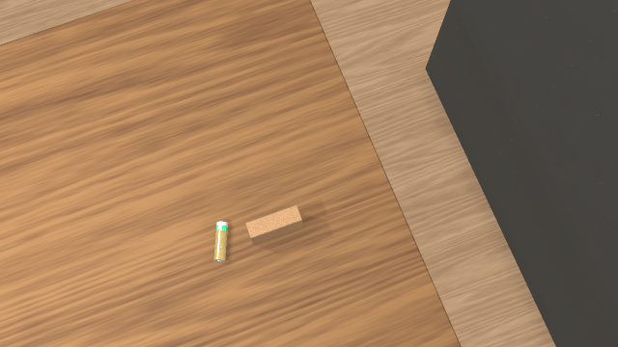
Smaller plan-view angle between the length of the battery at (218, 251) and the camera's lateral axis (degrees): 87 deg
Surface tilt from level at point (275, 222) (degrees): 1 deg
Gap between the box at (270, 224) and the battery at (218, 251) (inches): 1 inch
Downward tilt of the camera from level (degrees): 74 deg
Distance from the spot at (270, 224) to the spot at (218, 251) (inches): 3 inches
